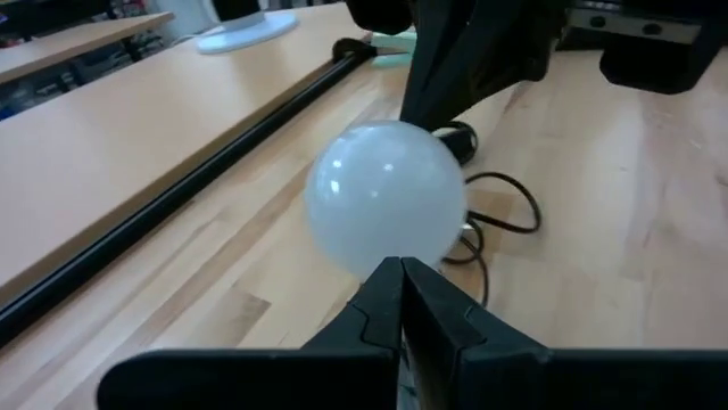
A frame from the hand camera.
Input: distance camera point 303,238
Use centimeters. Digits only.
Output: 33.0
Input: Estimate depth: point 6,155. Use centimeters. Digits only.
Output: 64.6
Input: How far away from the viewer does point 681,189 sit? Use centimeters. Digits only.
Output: 28.8
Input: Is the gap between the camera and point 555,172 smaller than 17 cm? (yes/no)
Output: no
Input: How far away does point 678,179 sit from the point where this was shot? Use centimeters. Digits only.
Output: 29.7
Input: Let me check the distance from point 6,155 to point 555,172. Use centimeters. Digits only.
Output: 87.1
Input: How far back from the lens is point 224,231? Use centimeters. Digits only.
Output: 36.0
